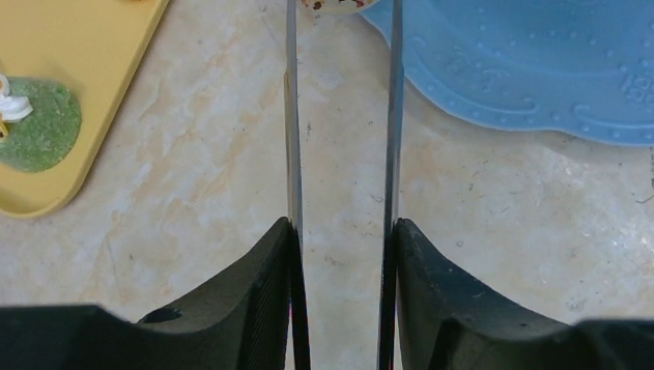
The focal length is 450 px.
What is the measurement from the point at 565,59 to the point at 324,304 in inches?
6.78

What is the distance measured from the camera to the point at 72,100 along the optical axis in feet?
0.87

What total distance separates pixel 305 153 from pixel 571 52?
0.14m

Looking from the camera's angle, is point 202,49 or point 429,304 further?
point 202,49

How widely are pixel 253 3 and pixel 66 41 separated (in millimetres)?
121

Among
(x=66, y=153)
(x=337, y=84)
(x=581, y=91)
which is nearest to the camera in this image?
(x=581, y=91)

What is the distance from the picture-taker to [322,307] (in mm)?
229

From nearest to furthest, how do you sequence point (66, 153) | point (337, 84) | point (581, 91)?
1. point (581, 91)
2. point (337, 84)
3. point (66, 153)

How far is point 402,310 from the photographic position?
4.84 inches

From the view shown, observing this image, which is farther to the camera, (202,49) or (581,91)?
(202,49)

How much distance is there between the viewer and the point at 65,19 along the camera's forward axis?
0.921 feet

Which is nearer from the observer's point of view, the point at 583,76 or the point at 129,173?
the point at 583,76

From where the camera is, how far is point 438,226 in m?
0.22

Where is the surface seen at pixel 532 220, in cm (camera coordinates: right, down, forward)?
(10.0, 1.7, 21.4)

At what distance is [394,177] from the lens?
229mm

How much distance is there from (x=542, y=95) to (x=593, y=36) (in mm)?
42

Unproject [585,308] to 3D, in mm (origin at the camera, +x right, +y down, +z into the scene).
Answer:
(121, 58, 204)

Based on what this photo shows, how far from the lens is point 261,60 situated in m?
0.25

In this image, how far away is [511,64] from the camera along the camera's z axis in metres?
0.22

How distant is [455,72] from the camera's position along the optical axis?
21.9 cm

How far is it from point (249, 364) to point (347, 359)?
16.4cm

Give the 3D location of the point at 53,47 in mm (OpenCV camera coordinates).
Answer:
(-170, -86, 280)

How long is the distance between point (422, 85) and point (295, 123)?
72 millimetres
